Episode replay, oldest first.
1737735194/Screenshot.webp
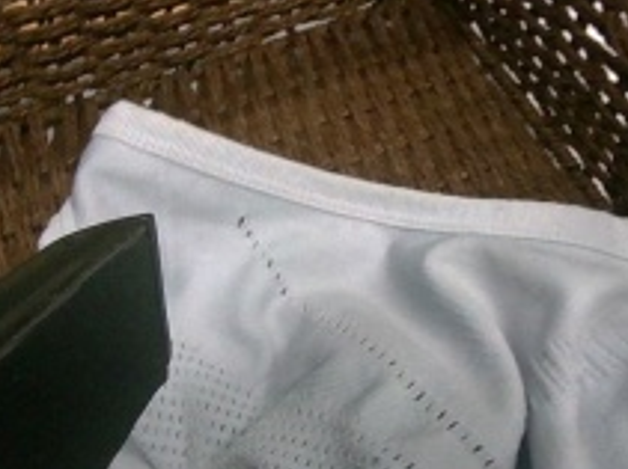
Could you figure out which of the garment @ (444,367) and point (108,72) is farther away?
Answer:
Point (108,72).
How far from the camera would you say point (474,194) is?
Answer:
The depth is 24.6 cm.
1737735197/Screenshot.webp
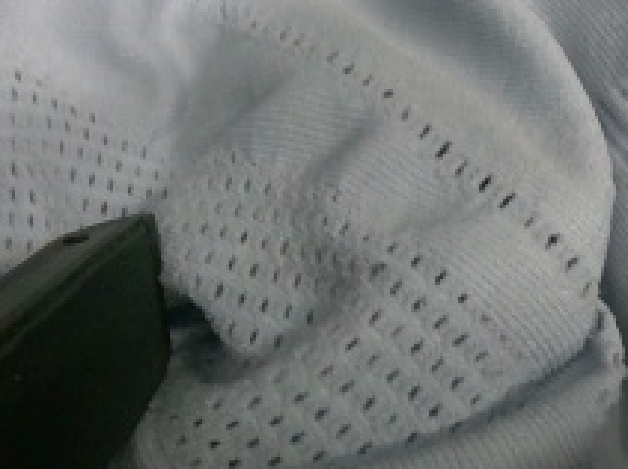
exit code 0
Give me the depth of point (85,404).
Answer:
Its depth is about 7.2 cm.
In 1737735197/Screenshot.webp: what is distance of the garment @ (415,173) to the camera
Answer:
8.3 cm, roughly.
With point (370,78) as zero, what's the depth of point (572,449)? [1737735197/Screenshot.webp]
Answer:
Just about -2.3 cm.
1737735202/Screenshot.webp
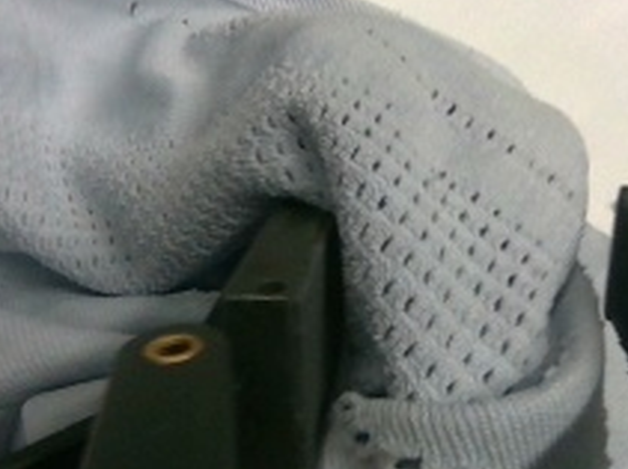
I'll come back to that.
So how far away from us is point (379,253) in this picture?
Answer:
Its depth is about 8.0 cm.
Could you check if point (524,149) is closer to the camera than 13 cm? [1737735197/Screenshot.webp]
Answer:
Yes.
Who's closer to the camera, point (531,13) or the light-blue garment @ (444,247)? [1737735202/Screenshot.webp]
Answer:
The light-blue garment @ (444,247), I think.
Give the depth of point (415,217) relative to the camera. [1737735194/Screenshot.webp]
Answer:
The depth is 20.9 cm.
